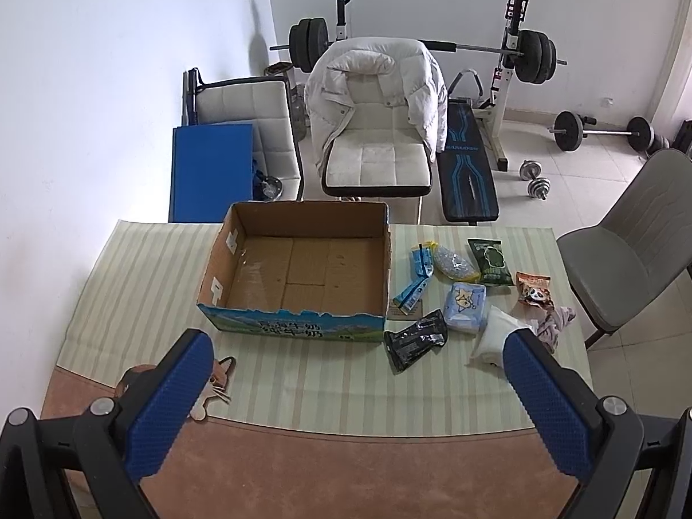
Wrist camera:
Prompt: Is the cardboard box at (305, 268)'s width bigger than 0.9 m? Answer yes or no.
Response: no

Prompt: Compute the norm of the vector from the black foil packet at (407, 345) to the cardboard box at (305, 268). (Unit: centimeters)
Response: That's roughly 26.5 cm.

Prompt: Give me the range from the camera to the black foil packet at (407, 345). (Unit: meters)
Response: 0.588 m.

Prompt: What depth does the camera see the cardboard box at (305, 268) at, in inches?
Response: 28.3 in from the camera.

